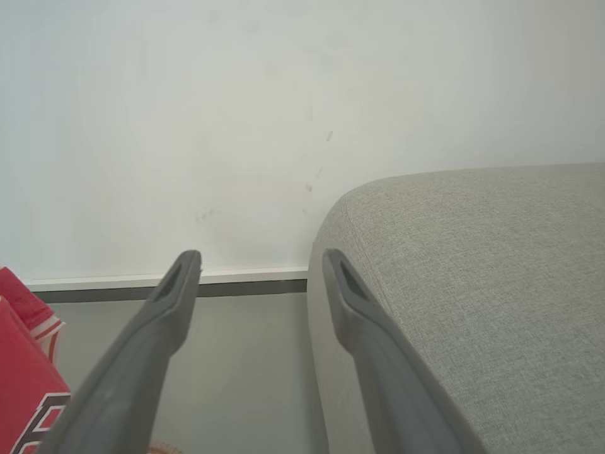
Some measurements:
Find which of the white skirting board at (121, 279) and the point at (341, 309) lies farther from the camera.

the white skirting board at (121, 279)

